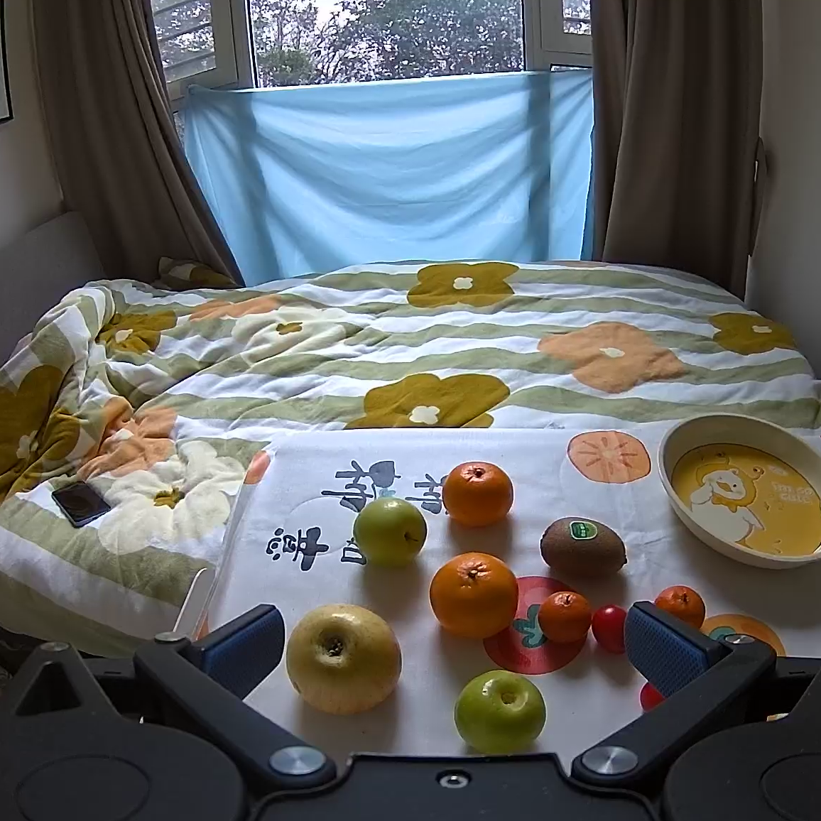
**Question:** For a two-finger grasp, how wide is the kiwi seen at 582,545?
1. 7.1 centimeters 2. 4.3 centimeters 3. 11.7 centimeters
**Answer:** 2

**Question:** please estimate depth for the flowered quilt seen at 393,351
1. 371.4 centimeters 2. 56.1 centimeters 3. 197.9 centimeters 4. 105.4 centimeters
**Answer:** 4

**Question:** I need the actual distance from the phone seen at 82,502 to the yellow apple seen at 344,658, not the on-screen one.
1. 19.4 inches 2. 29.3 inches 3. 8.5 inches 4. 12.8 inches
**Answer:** 2

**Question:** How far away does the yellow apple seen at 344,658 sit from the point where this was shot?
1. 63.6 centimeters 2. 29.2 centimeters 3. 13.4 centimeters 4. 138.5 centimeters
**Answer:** 2

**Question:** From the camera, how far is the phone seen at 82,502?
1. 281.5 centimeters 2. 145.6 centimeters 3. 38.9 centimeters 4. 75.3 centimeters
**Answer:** 4

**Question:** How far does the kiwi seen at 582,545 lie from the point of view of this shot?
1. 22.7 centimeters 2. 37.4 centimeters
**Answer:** 2

